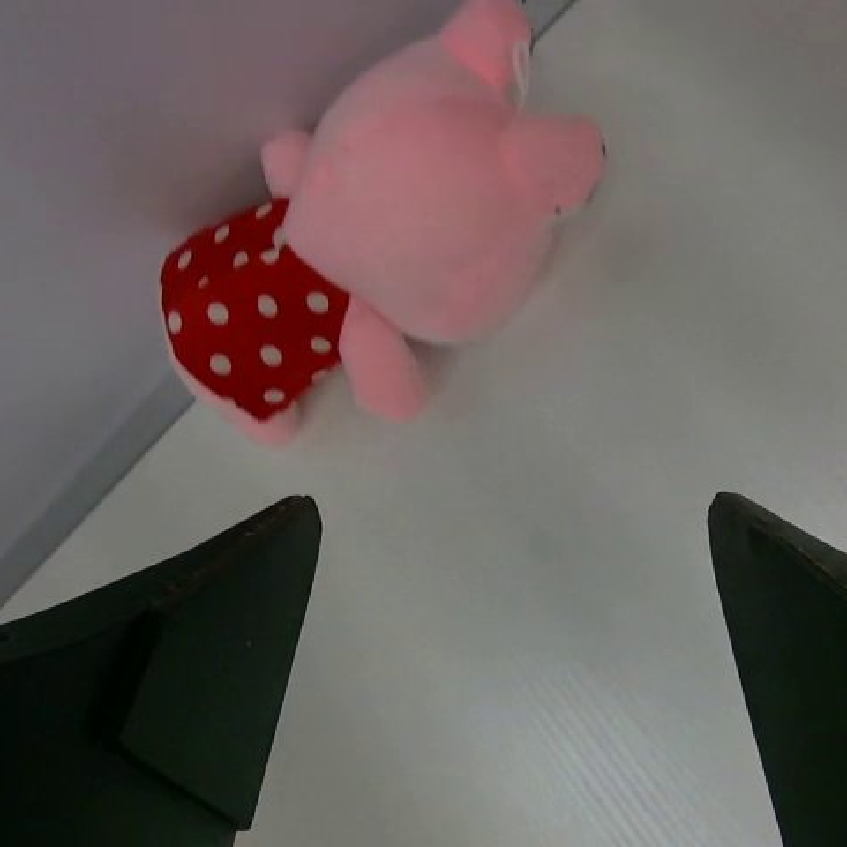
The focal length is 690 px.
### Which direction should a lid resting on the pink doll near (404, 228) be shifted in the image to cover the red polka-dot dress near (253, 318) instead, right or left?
left

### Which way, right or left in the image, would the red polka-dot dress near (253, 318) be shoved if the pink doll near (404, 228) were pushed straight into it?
left

